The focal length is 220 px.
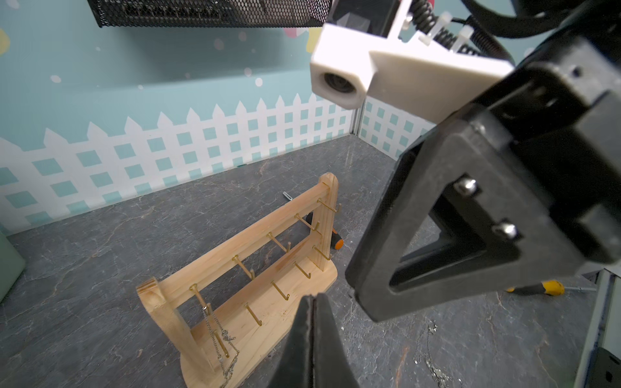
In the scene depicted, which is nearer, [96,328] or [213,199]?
[96,328]

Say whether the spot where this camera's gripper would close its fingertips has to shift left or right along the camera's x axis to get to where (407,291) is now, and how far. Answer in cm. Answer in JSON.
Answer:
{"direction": "right", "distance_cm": 3.6}

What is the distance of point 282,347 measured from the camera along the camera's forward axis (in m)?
0.307

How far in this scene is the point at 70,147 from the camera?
0.424 meters

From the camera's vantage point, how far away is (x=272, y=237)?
23.3 centimetres

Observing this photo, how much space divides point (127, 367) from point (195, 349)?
153 mm

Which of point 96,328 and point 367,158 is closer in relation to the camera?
point 96,328

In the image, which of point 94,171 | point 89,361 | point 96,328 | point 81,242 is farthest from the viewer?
point 94,171

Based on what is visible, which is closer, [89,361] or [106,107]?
[89,361]

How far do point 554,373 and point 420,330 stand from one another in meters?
0.183

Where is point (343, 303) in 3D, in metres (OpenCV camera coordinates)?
(0.050, 0.178, 0.357)

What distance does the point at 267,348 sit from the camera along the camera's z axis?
0.295 m

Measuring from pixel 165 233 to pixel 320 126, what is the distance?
0.575 m

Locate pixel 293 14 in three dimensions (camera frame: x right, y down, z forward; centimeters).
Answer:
(-3.7, -29.6, 39.4)

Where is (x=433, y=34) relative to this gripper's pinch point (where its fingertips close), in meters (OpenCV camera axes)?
(0.054, -0.115, 0.002)

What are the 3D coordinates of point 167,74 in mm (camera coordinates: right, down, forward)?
(-310, -227, 462)

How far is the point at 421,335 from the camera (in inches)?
13.01

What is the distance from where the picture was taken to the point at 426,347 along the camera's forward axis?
1.047ft

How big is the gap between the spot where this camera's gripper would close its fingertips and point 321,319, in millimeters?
17

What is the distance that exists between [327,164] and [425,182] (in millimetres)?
606

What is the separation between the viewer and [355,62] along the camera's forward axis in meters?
0.096

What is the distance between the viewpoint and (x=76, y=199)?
46.7 cm

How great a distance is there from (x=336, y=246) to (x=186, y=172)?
1.460 feet

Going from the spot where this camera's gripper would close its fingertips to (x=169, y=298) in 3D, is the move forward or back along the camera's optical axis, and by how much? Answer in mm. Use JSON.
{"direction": "forward", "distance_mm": 77}

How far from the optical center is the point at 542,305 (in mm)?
381

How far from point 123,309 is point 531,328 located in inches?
25.19

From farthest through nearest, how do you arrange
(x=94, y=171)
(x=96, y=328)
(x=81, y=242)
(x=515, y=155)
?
1. (x=94, y=171)
2. (x=81, y=242)
3. (x=96, y=328)
4. (x=515, y=155)
